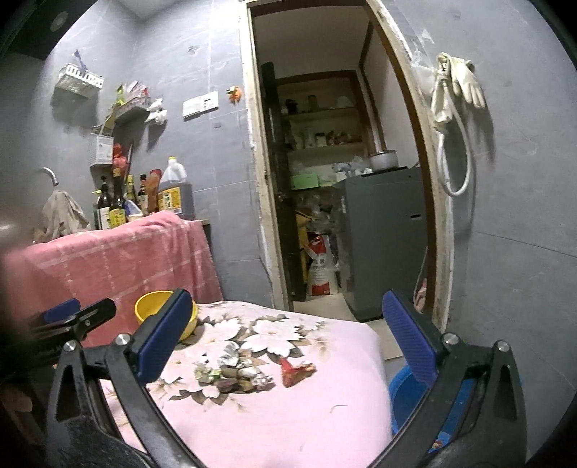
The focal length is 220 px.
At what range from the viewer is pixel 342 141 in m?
1.945

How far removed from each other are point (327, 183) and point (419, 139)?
1.207 meters

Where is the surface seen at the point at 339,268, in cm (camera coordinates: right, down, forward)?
(42.4, 30.2, 164.4)

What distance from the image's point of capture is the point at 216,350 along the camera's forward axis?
0.359 m

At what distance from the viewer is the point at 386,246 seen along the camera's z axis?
44.36 inches

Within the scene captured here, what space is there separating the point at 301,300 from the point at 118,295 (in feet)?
4.896

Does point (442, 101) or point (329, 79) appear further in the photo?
point (329, 79)

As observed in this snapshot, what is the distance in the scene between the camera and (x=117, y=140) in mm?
856

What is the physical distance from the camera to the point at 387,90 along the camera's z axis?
128.4 centimetres

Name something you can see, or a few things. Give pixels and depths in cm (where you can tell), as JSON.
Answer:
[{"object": "red wrapper", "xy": [293, 370], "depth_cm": 27.1}, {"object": "yellow bowl", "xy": [149, 304], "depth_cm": 41.8}, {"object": "open doorway", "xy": [324, 202], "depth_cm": 176.9}, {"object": "pink flowered tablecloth", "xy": [288, 420]}, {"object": "grey cabinet", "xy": [381, 241], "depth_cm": 112.7}, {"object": "blue bucket", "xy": [407, 396], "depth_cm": 30.1}]

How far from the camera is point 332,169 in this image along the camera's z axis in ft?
6.842

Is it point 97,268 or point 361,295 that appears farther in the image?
point 361,295

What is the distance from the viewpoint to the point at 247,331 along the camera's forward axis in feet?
1.322

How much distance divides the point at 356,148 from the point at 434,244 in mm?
1447

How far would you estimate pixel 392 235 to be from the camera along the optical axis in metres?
1.117

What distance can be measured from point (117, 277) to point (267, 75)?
1867mm

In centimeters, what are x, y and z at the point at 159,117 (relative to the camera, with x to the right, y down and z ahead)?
(-56.8, -50.7, 79.8)

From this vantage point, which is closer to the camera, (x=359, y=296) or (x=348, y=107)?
(x=359, y=296)
